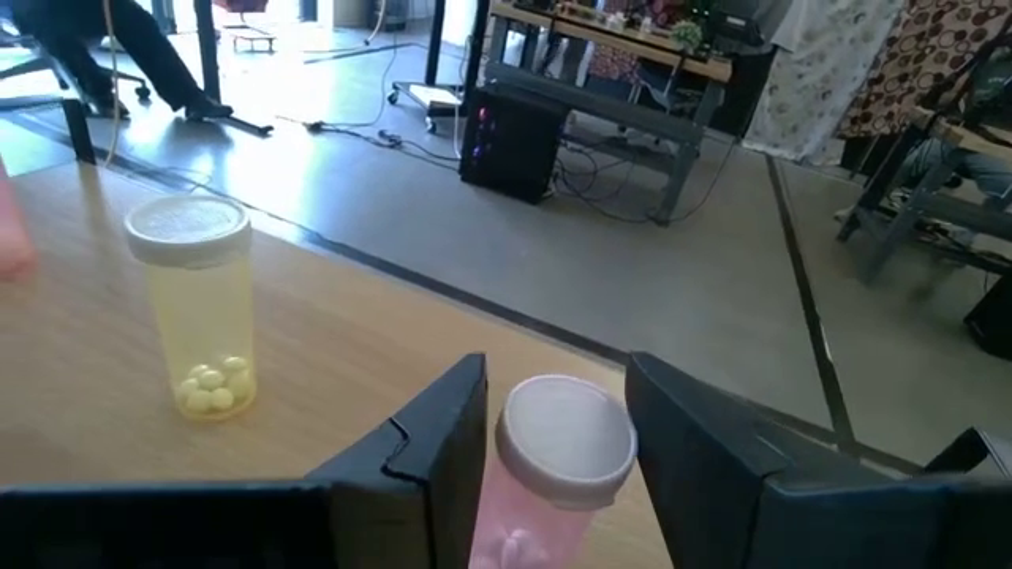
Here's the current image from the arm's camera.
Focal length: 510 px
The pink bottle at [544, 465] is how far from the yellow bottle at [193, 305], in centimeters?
9.9 centimeters

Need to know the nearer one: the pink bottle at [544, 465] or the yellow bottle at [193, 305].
the pink bottle

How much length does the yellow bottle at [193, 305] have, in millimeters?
63 millimeters

